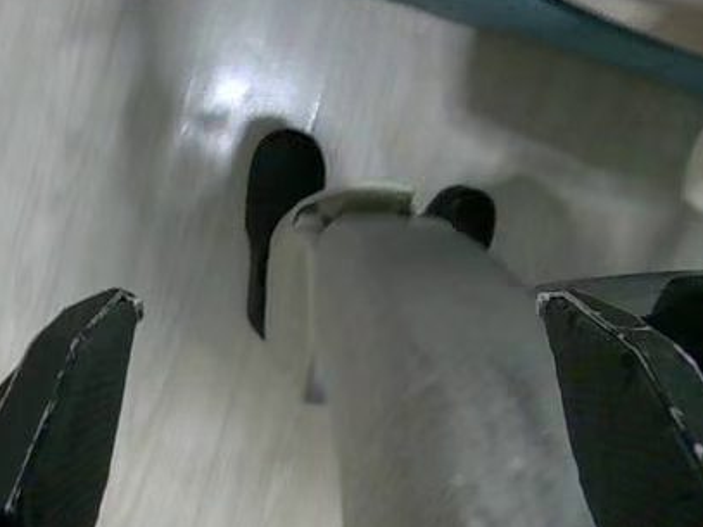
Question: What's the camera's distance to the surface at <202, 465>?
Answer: 67.0cm

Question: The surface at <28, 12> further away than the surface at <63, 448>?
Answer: yep

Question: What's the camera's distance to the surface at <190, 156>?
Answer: 60.6cm

